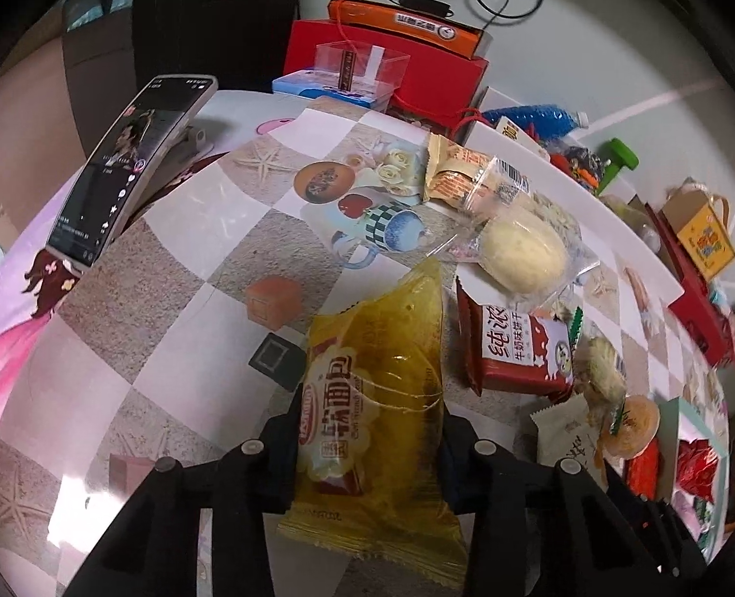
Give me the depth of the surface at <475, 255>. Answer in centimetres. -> Estimated at 18.1 centimetres.
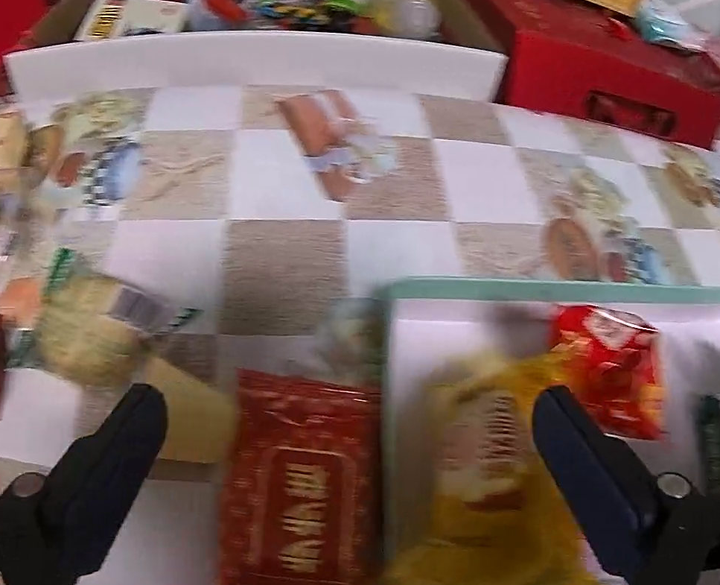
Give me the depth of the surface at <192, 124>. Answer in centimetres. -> Estimated at 25.7 centimetres.
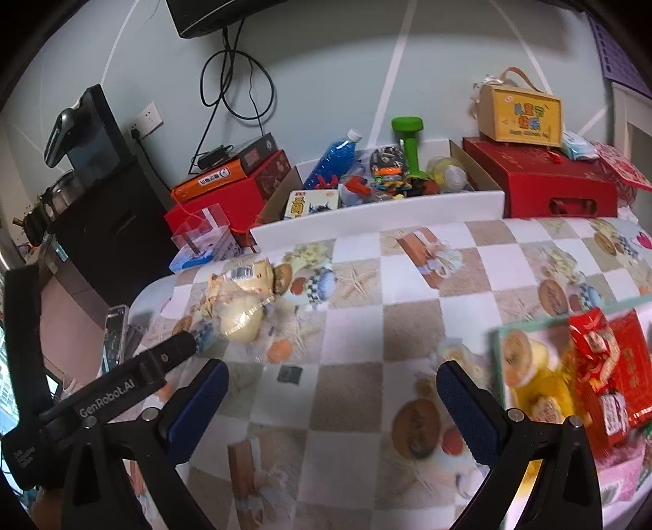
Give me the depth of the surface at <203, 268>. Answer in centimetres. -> Estimated at 40.2 centimetres.
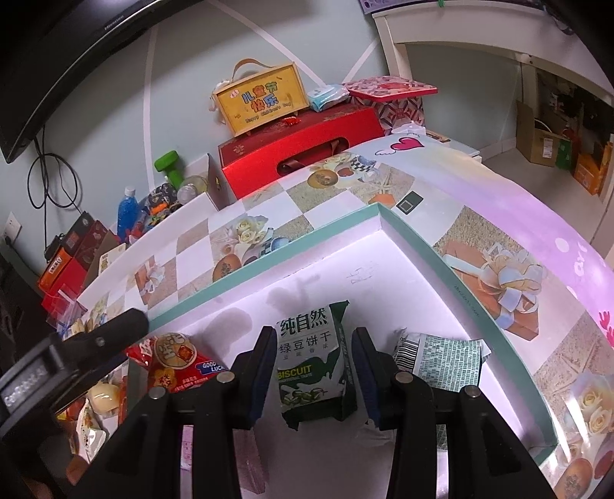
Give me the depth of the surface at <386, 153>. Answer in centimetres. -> Estimated at 30.4 centimetres.
